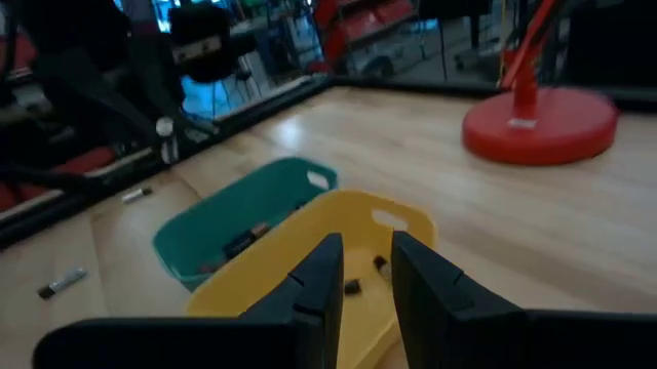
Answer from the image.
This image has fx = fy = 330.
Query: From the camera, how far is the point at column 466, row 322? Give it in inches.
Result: 2.2 inches.
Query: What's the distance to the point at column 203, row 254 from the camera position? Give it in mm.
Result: 316 millimeters, roughly.
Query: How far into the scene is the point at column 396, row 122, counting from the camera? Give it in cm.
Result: 50.3 centimeters or so.
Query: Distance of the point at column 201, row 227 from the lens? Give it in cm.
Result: It's 31.4 centimeters away.
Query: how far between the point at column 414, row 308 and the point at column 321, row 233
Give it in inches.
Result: Roughly 7.6 inches in a straight line.
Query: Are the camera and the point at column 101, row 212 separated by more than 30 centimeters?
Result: Yes
